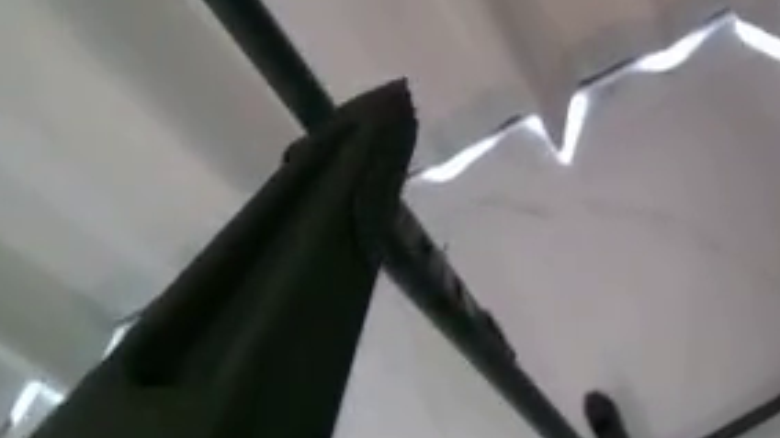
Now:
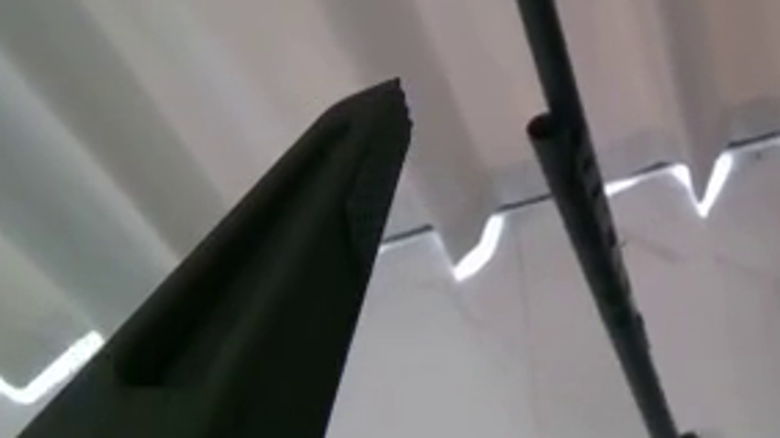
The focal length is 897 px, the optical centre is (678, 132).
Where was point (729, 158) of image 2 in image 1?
[582, 98]
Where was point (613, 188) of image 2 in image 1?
[468, 156]
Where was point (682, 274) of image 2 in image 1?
[557, 229]
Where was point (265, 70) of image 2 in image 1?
[39, 118]
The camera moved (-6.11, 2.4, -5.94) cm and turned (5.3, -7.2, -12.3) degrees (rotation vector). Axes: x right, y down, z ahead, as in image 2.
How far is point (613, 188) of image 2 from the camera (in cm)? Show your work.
Match in image 1: (468, 156)
Lens distortion: small
With the camera's turn undone = (468, 156) rotated by (-5.3, 7.2, 12.3) degrees = (574, 205)
Shift in x = 574 - 613 = -39 px
Pixels from centre = 574 - 678 = -104 px
Depth = (focal length * move right - pixels from centre * move ahead) / shift = (897 * (-6.11) - (-104) * (-5.94)) / (-39) = (-5480.67 - 617.76) / (-39) = -6098.43 / (-39) = 156.4 cm
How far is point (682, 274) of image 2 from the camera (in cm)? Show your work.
Match in image 1: (557, 229)
Lens distortion: small
With the camera's turn undone = (557, 229) rotated by (-5.3, 7.2, 12.3) degrees = (642, 296)
Shift in x = 642 - 682 = -40 px
Pixels from centre = 642 - 678 = -36 px
Depth = (focal length * move right - pixels from centre * move ahead) / shift = (897 * (-6.11) - (-36) * (-5.94)) / (-40) = (-5480.67 - 213.84) / (-40) = -5694.51 / (-40) = 142.4 cm
